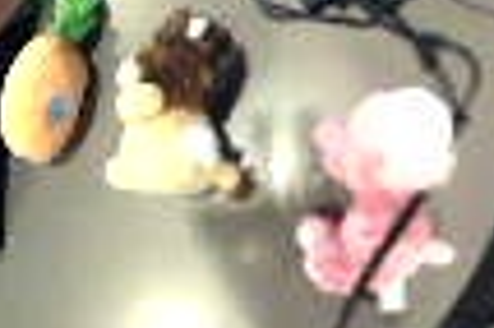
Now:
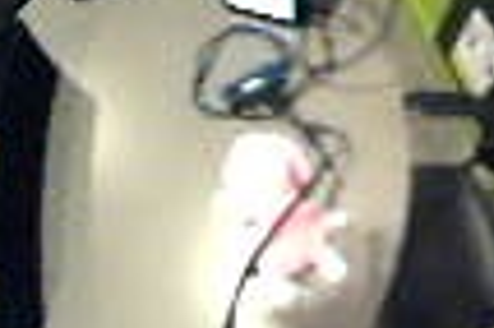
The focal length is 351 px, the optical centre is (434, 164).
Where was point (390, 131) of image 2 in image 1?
out of view
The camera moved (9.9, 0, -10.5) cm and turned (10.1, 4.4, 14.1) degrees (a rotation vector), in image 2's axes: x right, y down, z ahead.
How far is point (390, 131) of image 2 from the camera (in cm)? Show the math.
Same point in image 1: out of view, so can't triangulate
Estimated depth ≈ 48.6 cm
